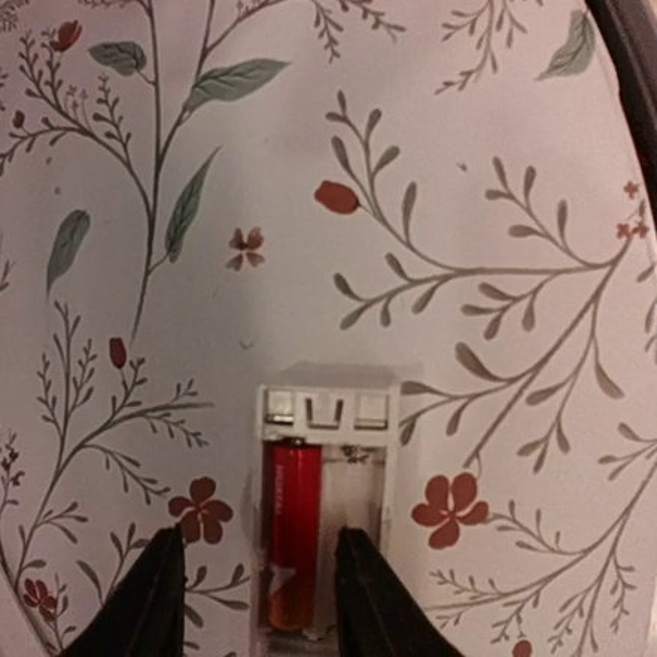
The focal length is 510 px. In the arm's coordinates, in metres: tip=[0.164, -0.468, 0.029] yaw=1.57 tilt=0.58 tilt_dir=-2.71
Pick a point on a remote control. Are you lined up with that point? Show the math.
Remote control: at (327, 416)
Spot straight below the gripper: (285, 513)
Offset right in the image ≈ 0.010 m
Offset up in the image ≈ 0.024 m
Image right, in the arm's axes = (cos(yaw), sin(yaw)) = (cos(1.57), sin(1.57)) = (0.001, 1.000)
Image up, in the arm's axes = (-sin(yaw), cos(yaw)) = (-1.000, 0.001)
Move = offset right × image right + offset up × image up = 0.010 × (0.001, 1.000) + 0.024 × (-1.000, 0.001) = (-0.024, 0.010) m
New position = tip + move = (0.164, -0.468) + (-0.024, 0.010) = (0.140, -0.458) m
Length of the move = √((-0.024)² + 0.010²) = 0.026 m
Lined up (within 0.02 m)? 0.026 ≥ 0.02, so no
